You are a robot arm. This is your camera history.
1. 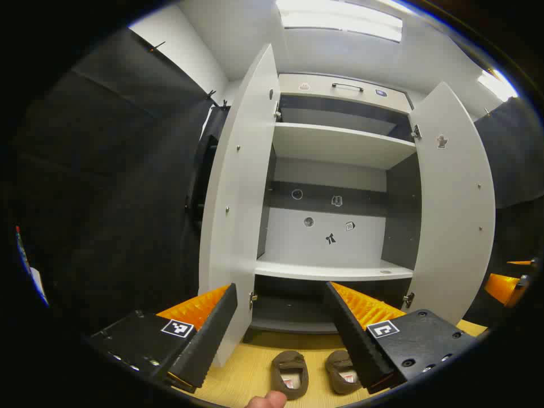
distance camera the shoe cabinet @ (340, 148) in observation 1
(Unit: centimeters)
54.9
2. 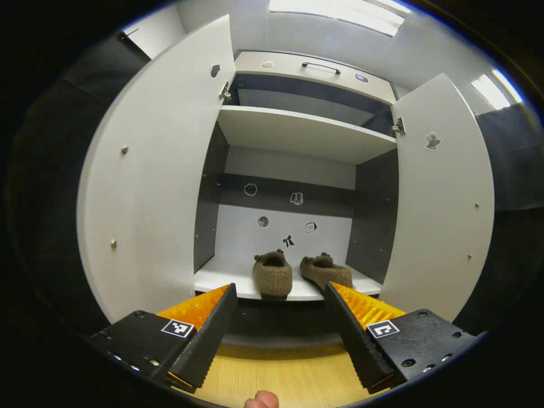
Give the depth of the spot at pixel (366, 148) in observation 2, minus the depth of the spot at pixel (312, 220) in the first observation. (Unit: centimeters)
-23.3
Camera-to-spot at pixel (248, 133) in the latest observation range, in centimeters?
47.4
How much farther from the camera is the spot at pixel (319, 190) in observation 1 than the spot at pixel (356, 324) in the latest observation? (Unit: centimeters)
61.1
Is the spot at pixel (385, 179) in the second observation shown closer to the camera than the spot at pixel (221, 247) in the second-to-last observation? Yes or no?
no
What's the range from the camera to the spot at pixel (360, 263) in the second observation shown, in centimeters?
51.3
